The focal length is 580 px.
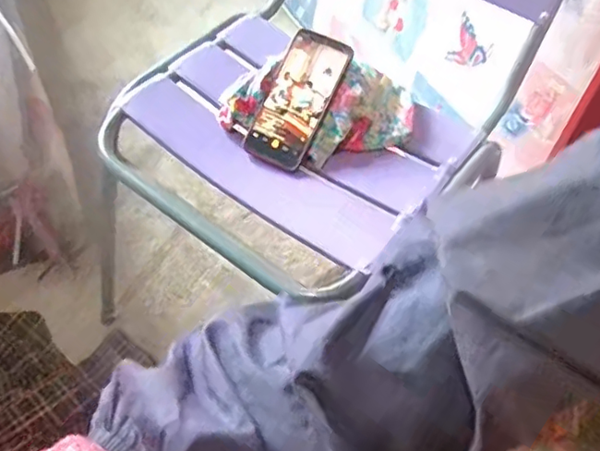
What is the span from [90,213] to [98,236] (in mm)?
55

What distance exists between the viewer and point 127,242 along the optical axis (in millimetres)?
1124

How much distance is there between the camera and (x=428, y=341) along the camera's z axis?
0.207 m

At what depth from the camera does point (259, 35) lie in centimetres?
86.4

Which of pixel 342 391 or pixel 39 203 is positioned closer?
pixel 342 391

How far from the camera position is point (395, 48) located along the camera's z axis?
1194mm

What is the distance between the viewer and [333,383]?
20.7 centimetres

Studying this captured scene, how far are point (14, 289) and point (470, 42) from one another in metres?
0.929

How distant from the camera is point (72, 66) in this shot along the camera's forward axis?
1.489m

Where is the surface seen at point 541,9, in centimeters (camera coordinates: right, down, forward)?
(28.7, -25.6, 68.6)

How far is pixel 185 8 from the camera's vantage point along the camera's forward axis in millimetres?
1662

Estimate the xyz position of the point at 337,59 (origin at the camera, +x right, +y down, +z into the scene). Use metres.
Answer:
(0.045, -0.198, 0.689)

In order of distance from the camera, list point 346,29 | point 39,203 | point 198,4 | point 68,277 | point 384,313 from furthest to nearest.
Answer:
point 198,4, point 346,29, point 68,277, point 39,203, point 384,313

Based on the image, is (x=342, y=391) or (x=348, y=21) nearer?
(x=342, y=391)

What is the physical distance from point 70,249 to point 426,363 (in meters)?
0.950

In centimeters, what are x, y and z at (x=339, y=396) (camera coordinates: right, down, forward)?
(1.4, 6.1, 20.6)

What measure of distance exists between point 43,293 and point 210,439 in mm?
991

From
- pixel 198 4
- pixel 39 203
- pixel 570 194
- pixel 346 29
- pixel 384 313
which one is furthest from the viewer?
pixel 198 4

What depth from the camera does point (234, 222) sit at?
1.165 m

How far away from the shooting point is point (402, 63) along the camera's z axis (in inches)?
47.69

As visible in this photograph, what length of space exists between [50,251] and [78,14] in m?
1.000

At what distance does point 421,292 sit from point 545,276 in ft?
0.146

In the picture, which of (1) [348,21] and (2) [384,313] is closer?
(2) [384,313]
